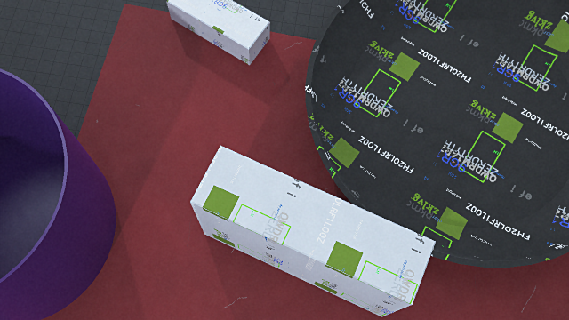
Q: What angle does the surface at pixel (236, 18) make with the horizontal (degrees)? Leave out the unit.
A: 0
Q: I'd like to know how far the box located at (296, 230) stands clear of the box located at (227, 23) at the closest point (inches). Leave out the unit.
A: 4.4
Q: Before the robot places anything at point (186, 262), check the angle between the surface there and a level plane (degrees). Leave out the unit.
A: 0
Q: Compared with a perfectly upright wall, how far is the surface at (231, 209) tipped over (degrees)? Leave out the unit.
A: 90
